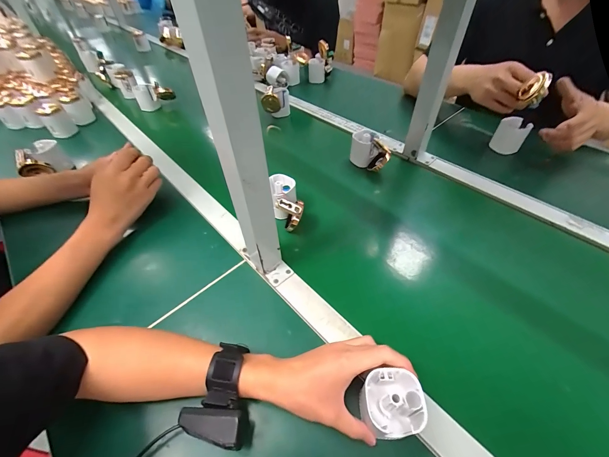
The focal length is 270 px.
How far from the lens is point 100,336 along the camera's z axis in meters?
0.313

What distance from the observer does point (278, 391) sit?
278mm

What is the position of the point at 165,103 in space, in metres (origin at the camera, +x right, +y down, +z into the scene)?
(-0.466, -0.419, 0.906)

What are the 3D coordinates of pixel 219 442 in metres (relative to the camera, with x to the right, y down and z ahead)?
(-0.083, 0.206, 0.261)

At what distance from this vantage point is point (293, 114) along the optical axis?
2.699 feet

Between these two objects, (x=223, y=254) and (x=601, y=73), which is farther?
(x=601, y=73)

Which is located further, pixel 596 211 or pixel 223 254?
pixel 596 211

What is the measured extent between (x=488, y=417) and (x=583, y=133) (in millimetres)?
563

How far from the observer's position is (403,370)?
275mm

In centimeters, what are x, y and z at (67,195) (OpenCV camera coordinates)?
(-47.7, -6.6, 54.2)

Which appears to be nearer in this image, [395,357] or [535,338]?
[395,357]

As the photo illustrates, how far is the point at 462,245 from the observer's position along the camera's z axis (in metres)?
0.491

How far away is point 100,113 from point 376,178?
0.890m

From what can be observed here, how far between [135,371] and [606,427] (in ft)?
1.856

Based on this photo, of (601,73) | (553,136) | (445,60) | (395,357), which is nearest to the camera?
(395,357)

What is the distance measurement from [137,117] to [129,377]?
0.988 meters

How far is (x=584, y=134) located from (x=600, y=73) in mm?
314

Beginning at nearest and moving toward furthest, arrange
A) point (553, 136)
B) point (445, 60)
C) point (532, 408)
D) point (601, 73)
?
1. point (532, 408)
2. point (445, 60)
3. point (553, 136)
4. point (601, 73)

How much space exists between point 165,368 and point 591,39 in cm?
109.0

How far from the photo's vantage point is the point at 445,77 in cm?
50.7

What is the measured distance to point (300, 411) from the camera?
0.275 metres

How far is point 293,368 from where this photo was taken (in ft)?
0.959

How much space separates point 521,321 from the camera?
1.372 feet
